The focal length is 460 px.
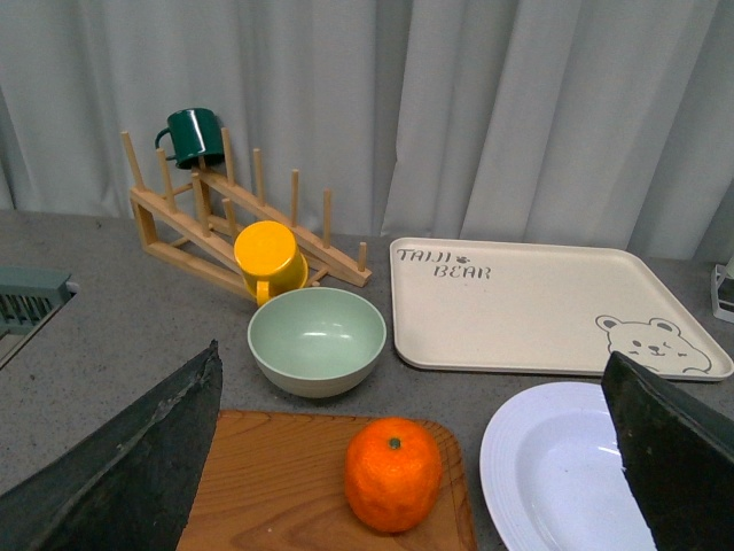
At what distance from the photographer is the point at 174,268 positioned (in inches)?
24.93

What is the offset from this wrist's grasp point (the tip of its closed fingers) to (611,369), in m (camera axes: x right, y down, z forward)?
(0.041, 0.000, -0.006)

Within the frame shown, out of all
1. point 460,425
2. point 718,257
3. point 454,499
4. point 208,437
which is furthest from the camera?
point 718,257

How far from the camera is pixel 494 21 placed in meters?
0.572

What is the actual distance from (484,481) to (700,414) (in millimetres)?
309

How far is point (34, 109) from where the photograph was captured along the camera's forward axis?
0.647m

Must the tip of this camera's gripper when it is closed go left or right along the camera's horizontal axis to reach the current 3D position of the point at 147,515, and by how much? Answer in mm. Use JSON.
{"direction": "left", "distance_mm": 45}

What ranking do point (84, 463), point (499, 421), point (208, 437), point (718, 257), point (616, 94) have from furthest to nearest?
point (718, 257), point (616, 94), point (499, 421), point (208, 437), point (84, 463)

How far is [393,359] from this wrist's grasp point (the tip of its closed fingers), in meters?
0.408

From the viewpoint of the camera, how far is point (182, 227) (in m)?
0.583

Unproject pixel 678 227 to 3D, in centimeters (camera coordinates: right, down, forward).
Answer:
(49.9, -8.8, 72.7)

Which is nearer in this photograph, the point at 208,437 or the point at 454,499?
the point at 208,437

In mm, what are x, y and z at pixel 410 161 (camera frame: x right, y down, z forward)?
(63, -176, 664)

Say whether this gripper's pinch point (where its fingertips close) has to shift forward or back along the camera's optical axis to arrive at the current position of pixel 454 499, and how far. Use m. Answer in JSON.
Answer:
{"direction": "forward", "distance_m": 0.261}

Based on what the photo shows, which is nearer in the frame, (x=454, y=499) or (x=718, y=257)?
(x=454, y=499)

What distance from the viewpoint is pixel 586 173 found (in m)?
0.670

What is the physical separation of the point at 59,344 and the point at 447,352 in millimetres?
426

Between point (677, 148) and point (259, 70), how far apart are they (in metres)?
0.611

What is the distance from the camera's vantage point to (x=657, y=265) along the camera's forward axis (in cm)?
72.5

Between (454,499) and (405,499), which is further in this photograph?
(454,499)

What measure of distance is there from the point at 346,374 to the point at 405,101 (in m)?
0.391

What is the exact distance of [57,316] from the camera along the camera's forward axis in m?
0.533

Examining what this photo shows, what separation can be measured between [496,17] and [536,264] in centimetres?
34.4

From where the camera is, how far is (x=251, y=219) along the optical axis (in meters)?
0.703

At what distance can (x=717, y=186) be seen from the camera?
0.679m

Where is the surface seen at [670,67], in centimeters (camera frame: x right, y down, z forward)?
(39.4, -27.9, 58.8)

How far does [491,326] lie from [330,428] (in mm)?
250
